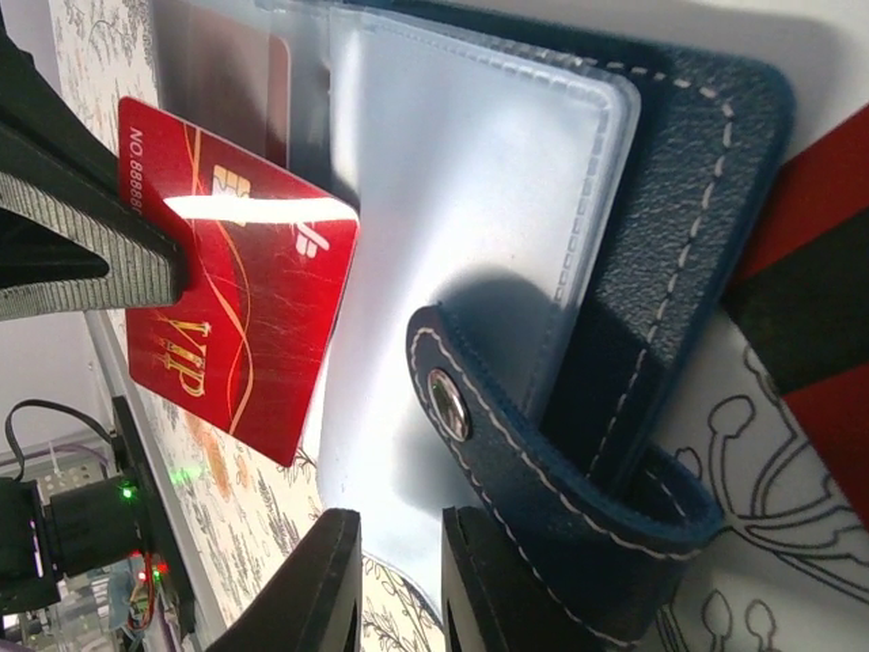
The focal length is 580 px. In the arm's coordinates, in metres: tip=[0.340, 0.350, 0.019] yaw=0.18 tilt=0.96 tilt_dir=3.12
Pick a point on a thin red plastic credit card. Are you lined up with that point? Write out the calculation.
Thin red plastic credit card: pixel (226, 349)
Spot straight below the gripper: (434, 528)
Gap right in the picture ≈ -0.067 m
Gap up in the picture ≈ 0.017 m
Picture right, in the arm's axes = (cos(yaw), sin(yaw)) = (cos(0.18), sin(0.18)) = (0.984, 0.179)
Picture up, in the arm's axes = (-sin(yaw), cos(yaw)) = (-0.179, 0.984)
Move = gap right × picture right + gap up × picture up = -0.067 × (0.984, 0.179) + 0.017 × (-0.179, 0.984) = (-0.069, 0.005) m
Goal = tip + move = (0.340, 0.350) + (-0.069, 0.005) = (0.271, 0.355) m
Length of the move = √((-0.069)² + 0.005²) = 0.069 m
Lined up (within 0.02 m)? 0.069 ≥ 0.02, so no
